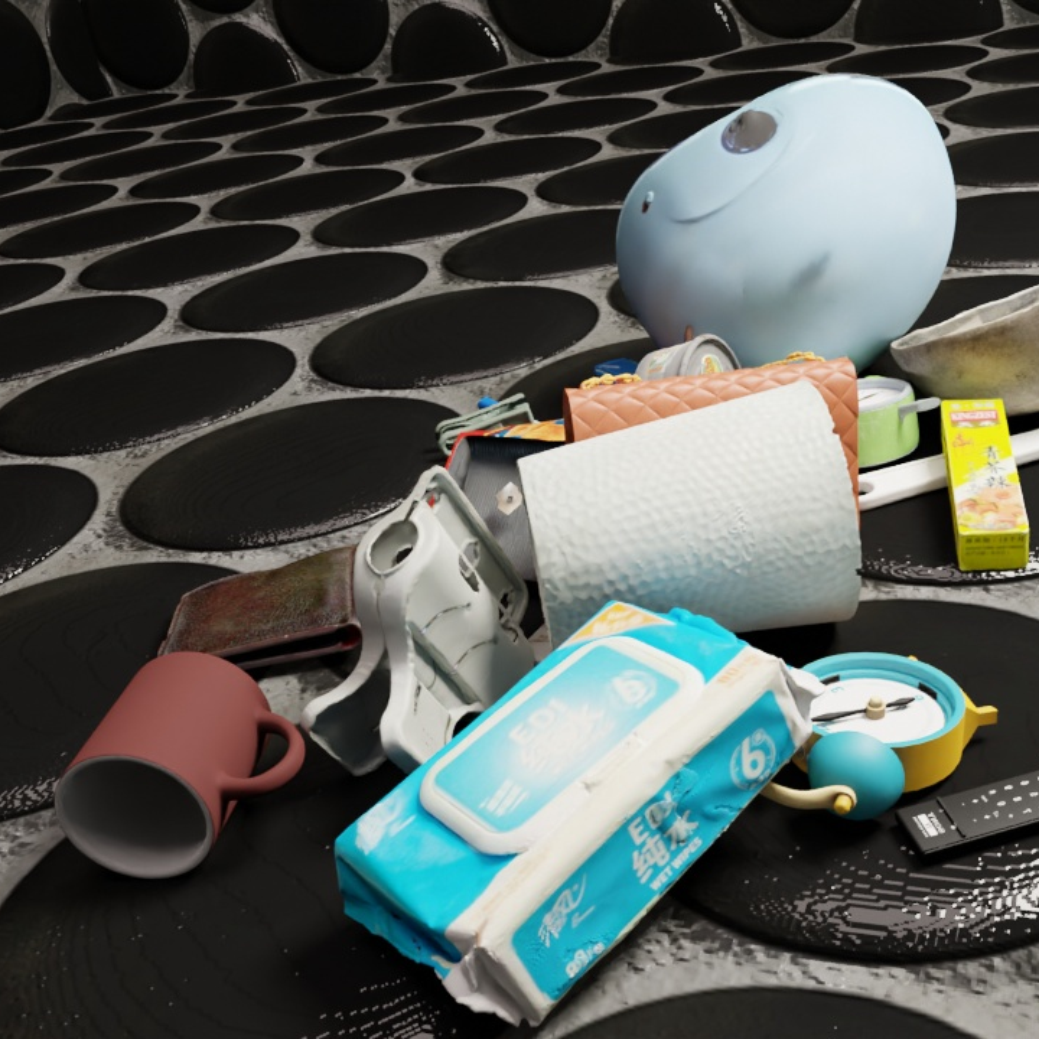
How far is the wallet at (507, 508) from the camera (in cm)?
84.3
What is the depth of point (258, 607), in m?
0.779
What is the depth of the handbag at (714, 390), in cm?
80.2
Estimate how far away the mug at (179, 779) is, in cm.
63.1
